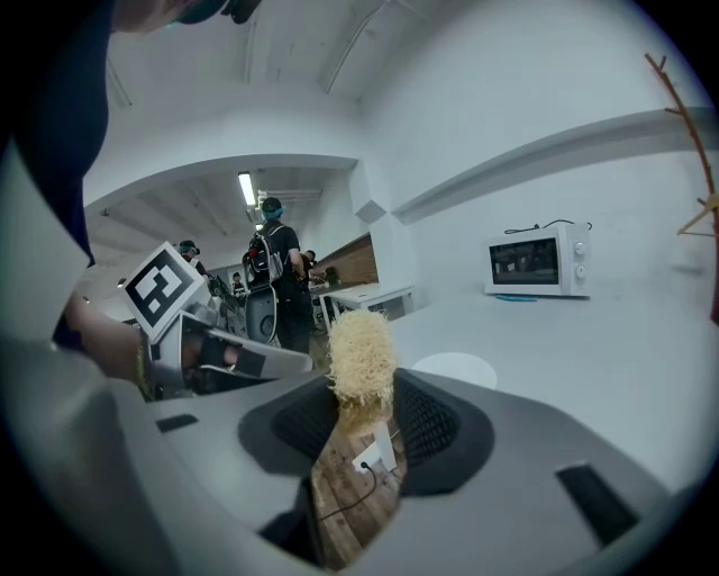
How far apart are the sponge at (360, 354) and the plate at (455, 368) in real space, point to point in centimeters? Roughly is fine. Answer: My estimate is 26 cm.
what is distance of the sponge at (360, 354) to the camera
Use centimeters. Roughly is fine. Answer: It's about 11 cm away.
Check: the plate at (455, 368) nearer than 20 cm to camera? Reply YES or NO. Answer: NO
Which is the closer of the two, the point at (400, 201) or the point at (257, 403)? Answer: The point at (257, 403), it seems.
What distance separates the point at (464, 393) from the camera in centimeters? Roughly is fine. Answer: It's about 6 cm away.
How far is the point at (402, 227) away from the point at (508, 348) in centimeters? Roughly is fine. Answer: Estimated: 159 cm.
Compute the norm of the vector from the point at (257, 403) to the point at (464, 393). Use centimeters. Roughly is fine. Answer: 9 cm
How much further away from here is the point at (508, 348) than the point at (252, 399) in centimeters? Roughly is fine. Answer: Just about 23 cm.
